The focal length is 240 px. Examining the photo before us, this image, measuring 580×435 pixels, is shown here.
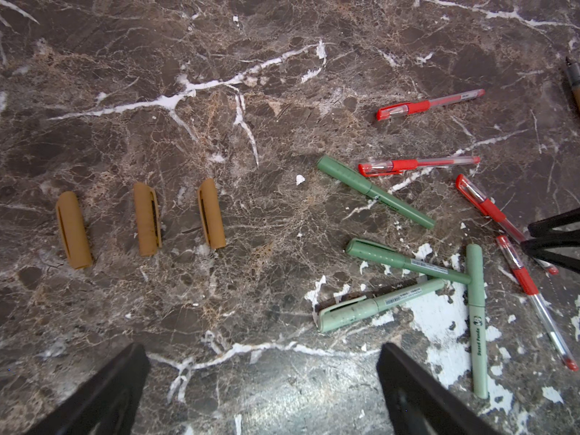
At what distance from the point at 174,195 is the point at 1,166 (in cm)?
13.9

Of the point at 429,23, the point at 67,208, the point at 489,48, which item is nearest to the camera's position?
the point at 67,208

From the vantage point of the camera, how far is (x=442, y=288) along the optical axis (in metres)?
0.266

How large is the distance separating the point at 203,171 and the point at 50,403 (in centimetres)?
20.5

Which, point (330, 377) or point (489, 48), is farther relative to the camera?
point (489, 48)

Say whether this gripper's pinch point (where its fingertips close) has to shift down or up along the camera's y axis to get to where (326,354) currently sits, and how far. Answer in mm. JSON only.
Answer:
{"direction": "down", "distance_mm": 66}

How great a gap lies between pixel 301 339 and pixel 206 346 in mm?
84

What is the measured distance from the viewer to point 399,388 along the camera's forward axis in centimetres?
8.6

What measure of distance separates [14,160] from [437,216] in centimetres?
40.4

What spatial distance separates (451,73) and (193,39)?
30.7 cm

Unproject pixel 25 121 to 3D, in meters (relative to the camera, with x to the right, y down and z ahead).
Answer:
(-0.225, -0.077, 0.180)

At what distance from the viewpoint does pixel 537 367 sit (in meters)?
0.293

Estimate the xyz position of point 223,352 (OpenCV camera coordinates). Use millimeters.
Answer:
(-58, 108, 202)

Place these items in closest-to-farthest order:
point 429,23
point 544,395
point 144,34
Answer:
point 144,34, point 544,395, point 429,23

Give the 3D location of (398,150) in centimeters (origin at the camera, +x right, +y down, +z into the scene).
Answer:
(11.7, -6.8, 28.6)

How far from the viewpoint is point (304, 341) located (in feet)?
0.735

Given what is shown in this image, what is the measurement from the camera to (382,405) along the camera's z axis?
237 mm

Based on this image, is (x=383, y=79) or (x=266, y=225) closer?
(x=266, y=225)

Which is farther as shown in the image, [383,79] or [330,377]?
[383,79]

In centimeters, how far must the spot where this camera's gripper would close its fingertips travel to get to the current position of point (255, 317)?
12.7

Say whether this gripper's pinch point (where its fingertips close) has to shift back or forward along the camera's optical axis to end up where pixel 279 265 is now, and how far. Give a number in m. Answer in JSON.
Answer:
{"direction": "forward", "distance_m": 0.134}

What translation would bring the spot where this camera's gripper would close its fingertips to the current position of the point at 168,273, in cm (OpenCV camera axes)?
(-9.3, -0.6, 10.5)

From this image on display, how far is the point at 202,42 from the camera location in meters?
0.238

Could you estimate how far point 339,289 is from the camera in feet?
0.792

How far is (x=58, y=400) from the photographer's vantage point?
162 millimetres

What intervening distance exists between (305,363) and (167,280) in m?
0.141

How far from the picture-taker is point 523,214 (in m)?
0.322
